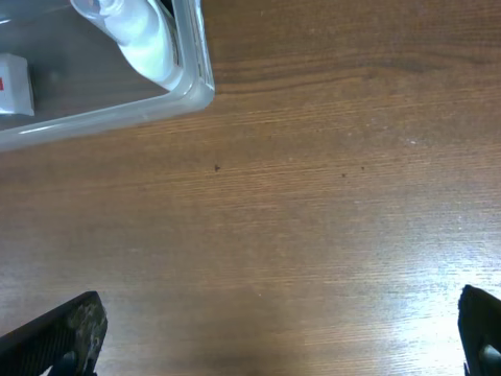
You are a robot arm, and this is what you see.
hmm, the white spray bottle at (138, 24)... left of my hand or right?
left
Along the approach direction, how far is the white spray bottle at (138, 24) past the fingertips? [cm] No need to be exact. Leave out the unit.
14
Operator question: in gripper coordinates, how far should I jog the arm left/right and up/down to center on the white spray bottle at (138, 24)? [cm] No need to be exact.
left 7 and up 8
